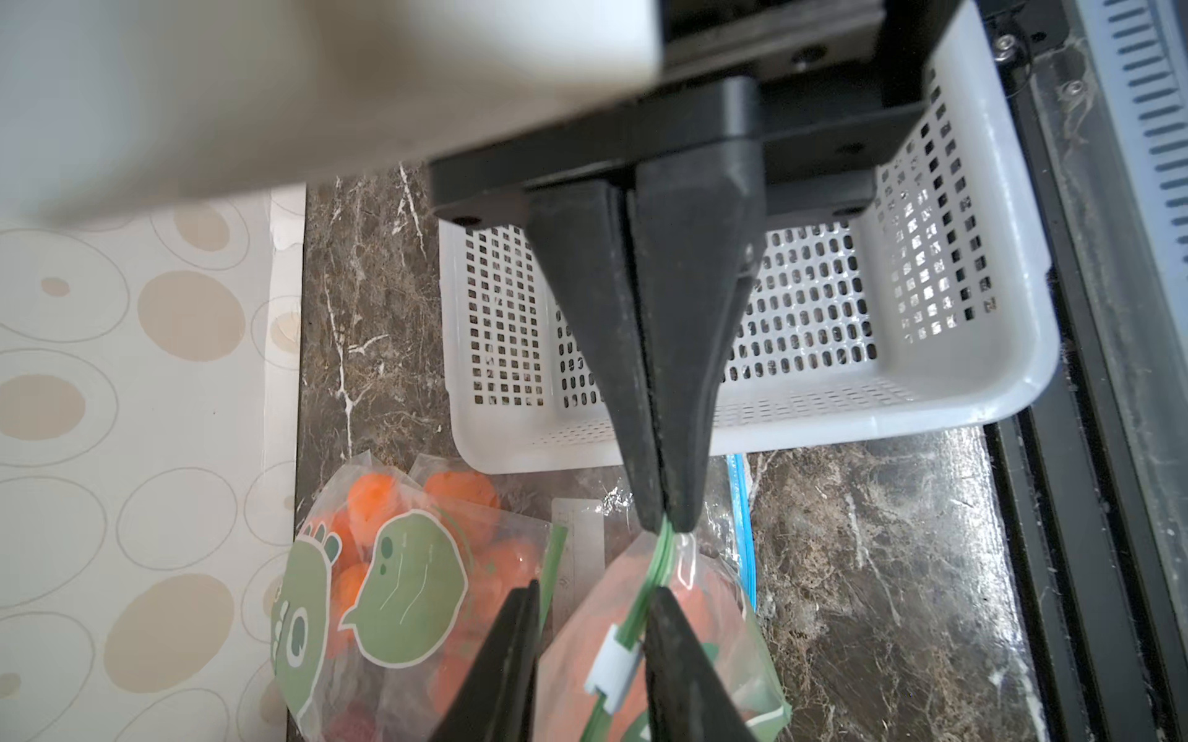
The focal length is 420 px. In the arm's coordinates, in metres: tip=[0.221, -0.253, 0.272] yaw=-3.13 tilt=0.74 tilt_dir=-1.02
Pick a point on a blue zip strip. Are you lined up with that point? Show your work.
Blue zip strip: pixel (740, 521)
Where the gripper would land, going straight down: (729, 482)
Error right in the image ~ 0.007 m
Error up in the image ~ -0.027 m
Image right, in the arm's axes = (cos(yaw), sin(yaw)) = (cos(-3.13), sin(-3.13)) = (-1.000, -0.012)
Image up, in the arm's axes = (-sin(yaw), cos(yaw)) = (0.012, -1.000)
Move = error right * image right + error up * image up = 0.007 * (-1.000, -0.012) + (-0.027) * (0.012, -1.000) = (-0.007, 0.027) m
New position = tip + move = (0.221, -0.253) + (-0.007, 0.027) = (0.214, -0.226) m
Length of the move = sqrt((-0.007)**2 + 0.027**2) = 0.028 m
Lined up (within 0.02 m)? 0.028 >= 0.02, so no
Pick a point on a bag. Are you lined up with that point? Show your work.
Bag: pixel (406, 565)
Where the gripper would land, going straight down: (729, 482)
Error right in the image ~ -0.247 m
Error up in the image ~ -0.063 m
Image right, in the arm's axes = (cos(yaw), sin(yaw)) = (cos(-3.13), sin(-3.13)) = (-1.000, -0.012)
Image up, in the arm's axes = (-sin(yaw), cos(yaw)) = (0.012, -1.000)
Move = error right * image right + error up * image up = -0.247 * (-1.000, -0.012) + (-0.063) * (0.012, -1.000) = (0.246, 0.066) m
New position = tip + move = (0.221, -0.253) + (0.246, 0.066) = (0.467, -0.187) m
Length of the move = sqrt(0.246**2 + 0.066**2) = 0.255 m
Lined up (within 0.02 m)? 0.255 >= 0.02, so no
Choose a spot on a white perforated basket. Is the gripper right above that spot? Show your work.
White perforated basket: pixel (897, 333)
Where the gripper would land, going straight down: (729, 482)
Error right in the image ~ 0.117 m
Error up in the image ~ 0.100 m
Image right, in the arm's axes = (cos(yaw), sin(yaw)) = (cos(-3.13), sin(-3.13)) = (-1.000, -0.012)
Image up, in the arm's axes = (-sin(yaw), cos(yaw)) = (0.012, -1.000)
Move = error right * image right + error up * image up = 0.117 * (-1.000, -0.012) + 0.100 * (0.012, -1.000) = (-0.116, -0.101) m
New position = tip + move = (0.221, -0.253) + (-0.116, -0.101) = (0.105, -0.354) m
Length of the move = sqrt((-0.116)**2 + (-0.101)**2) = 0.154 m
Lined up (within 0.02 m)? 0.154 >= 0.02, so no
